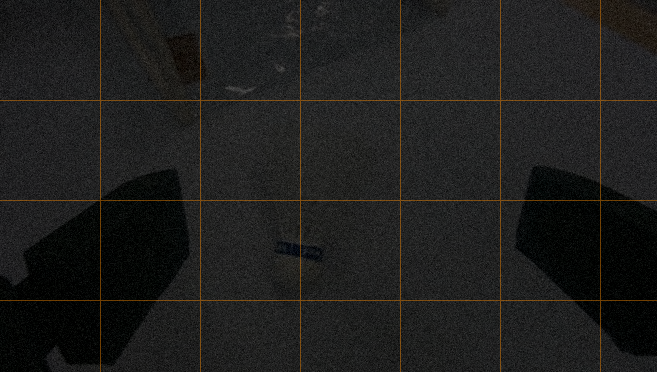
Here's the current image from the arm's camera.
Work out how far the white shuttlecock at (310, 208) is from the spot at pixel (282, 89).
~11.8 cm

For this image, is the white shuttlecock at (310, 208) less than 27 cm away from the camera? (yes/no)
yes

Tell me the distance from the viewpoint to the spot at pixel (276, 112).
Roughly 24.3 cm from the viewpoint.

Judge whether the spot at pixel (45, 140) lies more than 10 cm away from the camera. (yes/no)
yes

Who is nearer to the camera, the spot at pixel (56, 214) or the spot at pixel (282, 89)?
That would be the spot at pixel (56, 214).

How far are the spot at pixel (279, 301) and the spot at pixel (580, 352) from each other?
That's roughly 15.3 cm.

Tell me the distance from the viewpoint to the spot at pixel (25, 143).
Roughly 22.5 cm.

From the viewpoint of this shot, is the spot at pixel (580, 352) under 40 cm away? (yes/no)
yes

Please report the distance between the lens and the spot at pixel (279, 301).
The depth is 17.7 cm.

